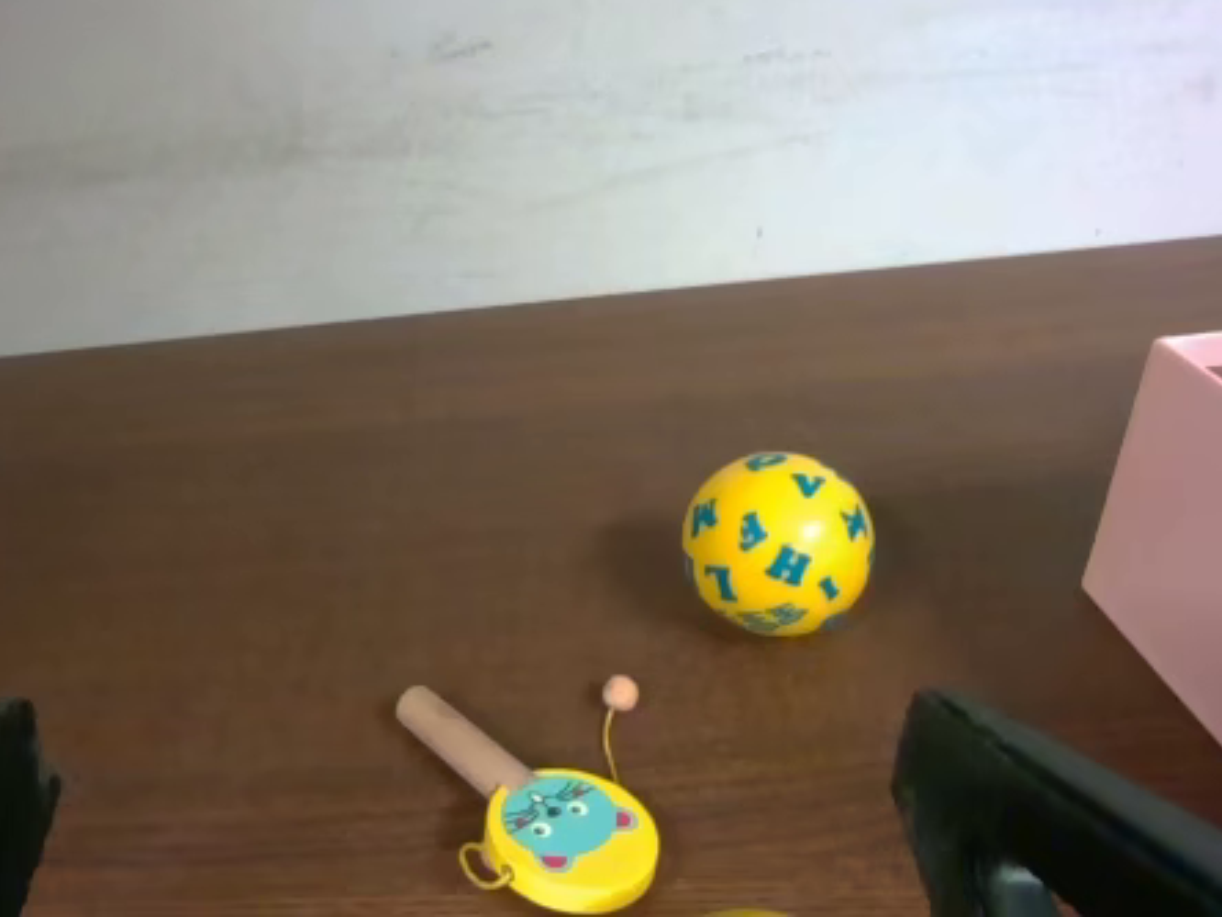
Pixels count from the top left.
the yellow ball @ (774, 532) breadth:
64 mm
